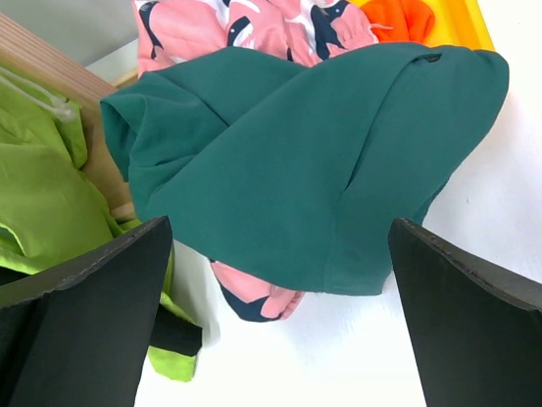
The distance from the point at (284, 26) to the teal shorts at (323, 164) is 22.7 cm.
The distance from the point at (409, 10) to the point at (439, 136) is 26.0 cm.
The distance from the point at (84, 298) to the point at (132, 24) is 71.8 cm.
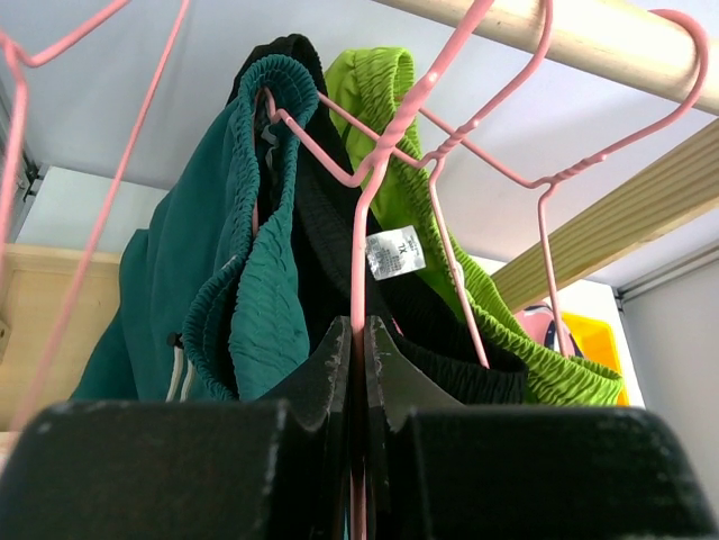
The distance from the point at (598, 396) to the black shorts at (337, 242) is 20.3 cm.
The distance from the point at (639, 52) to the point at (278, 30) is 39.0 cm.
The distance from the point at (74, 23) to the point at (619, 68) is 53.4 cm.
